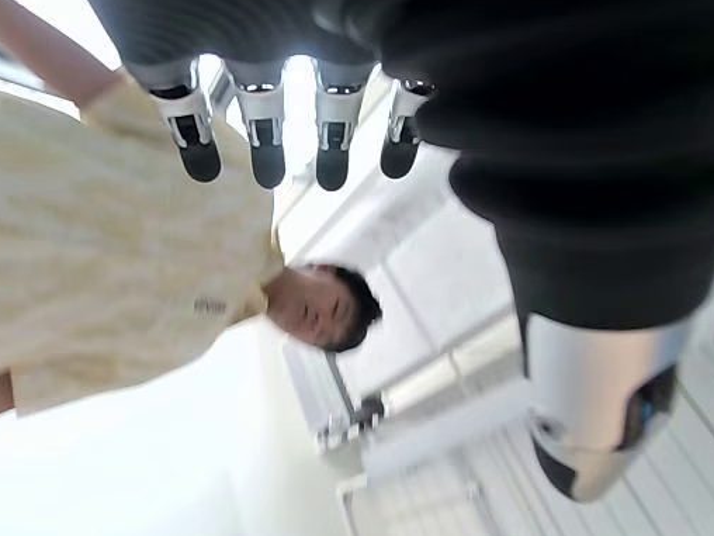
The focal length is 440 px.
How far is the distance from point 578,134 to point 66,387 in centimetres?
71.7

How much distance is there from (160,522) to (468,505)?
1087 millimetres

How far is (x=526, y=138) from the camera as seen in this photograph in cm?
7.3

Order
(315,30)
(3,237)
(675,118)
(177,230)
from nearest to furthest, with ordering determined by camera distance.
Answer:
(675,118), (315,30), (3,237), (177,230)

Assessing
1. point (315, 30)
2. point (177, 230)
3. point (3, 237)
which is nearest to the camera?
point (315, 30)

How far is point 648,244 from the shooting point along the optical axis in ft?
0.266

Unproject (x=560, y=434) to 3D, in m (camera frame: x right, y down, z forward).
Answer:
(0.037, 0.031, 0.081)

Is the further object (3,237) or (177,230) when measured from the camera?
(177,230)

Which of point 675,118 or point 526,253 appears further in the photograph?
point 526,253

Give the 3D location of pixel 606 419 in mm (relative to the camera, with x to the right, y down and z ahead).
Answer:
(44, 27, 79)

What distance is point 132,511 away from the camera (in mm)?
1441

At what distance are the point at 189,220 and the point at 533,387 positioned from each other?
61.3 centimetres

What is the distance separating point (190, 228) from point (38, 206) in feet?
0.601

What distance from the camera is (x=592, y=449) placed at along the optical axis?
7.9cm

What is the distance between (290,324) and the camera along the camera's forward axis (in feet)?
2.723

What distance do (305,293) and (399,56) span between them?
0.770 metres

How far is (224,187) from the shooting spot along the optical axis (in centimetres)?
64.4

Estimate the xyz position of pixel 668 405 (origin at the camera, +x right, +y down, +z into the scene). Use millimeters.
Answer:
(56, 25, 80)

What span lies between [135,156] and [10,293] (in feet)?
0.739

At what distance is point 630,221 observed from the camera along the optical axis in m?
0.079

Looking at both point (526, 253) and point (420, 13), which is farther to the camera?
point (526, 253)

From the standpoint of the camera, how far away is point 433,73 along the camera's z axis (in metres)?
0.071

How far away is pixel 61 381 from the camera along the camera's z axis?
23.23 inches
